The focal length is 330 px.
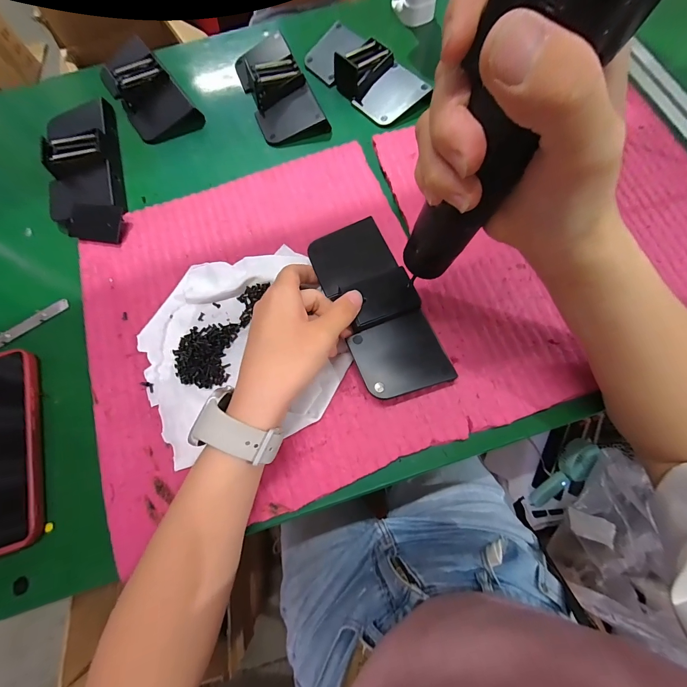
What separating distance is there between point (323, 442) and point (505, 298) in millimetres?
207

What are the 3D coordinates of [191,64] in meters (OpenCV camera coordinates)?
(-0.196, -0.361, 0.424)

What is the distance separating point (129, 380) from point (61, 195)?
0.781 ft

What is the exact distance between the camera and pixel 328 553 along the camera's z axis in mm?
446

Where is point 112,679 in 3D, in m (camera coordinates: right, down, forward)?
(-0.145, 0.211, 0.205)

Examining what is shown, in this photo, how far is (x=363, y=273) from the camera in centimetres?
29.0

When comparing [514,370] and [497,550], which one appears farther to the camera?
[497,550]

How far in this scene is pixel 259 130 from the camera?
385 mm

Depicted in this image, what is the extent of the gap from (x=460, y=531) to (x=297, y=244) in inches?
15.89

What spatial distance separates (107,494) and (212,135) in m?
0.388

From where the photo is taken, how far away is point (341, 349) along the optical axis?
0.285 meters

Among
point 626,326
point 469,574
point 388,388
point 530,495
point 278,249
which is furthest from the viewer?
point 530,495

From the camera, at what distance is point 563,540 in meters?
0.676

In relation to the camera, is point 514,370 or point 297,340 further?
point 514,370

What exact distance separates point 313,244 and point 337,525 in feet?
1.383

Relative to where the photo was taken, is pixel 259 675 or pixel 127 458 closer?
pixel 127 458

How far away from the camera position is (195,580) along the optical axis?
0.672ft

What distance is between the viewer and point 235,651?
656 millimetres

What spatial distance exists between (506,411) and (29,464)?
39.2cm

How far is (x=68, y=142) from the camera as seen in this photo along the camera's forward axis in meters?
0.353

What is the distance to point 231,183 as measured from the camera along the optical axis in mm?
355

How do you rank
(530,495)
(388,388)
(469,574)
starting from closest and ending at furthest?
(388,388) < (469,574) < (530,495)

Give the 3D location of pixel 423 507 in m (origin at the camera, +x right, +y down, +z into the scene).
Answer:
(0.113, 0.234, 0.466)
